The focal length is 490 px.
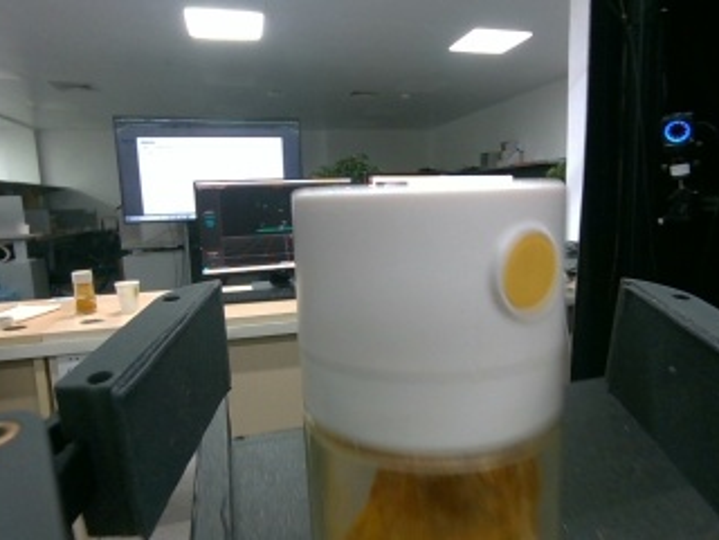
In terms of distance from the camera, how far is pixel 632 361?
0.303ft

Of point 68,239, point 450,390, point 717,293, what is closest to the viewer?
point 450,390

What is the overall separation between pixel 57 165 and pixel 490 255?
277.39 inches

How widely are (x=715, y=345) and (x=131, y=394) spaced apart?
87mm

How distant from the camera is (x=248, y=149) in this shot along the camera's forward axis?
14.077 feet

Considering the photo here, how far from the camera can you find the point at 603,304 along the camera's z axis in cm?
124.6

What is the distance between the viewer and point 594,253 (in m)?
1.231

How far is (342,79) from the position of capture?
528.3 cm

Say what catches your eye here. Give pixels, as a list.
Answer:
- amber fill (452, 505)

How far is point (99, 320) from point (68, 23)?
3507 millimetres

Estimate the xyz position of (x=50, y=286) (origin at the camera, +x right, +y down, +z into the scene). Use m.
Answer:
(-3.141, 0.172, 5.078)

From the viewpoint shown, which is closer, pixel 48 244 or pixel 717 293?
pixel 717 293

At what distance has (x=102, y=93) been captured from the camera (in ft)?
17.283

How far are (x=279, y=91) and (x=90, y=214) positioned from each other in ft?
9.064

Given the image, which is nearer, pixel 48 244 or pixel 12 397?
pixel 12 397

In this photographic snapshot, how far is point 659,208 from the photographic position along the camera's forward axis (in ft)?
3.685

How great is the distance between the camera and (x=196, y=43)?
4263mm

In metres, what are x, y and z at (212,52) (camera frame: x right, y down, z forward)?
(-1.333, -1.973, 4.485)
